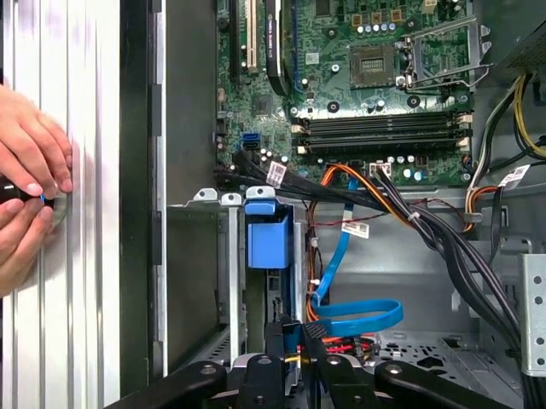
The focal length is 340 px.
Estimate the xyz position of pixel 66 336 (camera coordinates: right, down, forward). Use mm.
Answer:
(-246, 154, 402)

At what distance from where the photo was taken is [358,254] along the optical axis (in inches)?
13.47

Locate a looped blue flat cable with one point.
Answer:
(358, 318)

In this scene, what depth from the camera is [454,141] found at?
0.293 meters

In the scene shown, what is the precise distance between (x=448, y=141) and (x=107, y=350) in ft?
1.388

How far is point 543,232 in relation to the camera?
207 millimetres

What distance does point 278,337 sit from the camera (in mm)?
143

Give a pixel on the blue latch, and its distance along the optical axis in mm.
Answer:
(260,234), 199 mm

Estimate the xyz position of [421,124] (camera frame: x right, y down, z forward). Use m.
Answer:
(0.138, -0.077, 0.309)

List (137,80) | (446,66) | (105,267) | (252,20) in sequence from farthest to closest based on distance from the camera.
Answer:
1. (105,267)
2. (252,20)
3. (446,66)
4. (137,80)

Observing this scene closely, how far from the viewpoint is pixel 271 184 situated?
0.279 m

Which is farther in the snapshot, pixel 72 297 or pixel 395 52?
pixel 72 297

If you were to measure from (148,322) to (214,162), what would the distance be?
0.608ft

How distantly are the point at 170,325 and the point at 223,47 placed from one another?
0.281 metres

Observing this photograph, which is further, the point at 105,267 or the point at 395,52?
the point at 105,267

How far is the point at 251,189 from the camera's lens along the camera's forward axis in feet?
0.658

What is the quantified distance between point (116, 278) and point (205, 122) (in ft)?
0.704

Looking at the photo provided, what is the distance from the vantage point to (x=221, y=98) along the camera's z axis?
351mm

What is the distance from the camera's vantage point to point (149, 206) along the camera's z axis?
197 mm
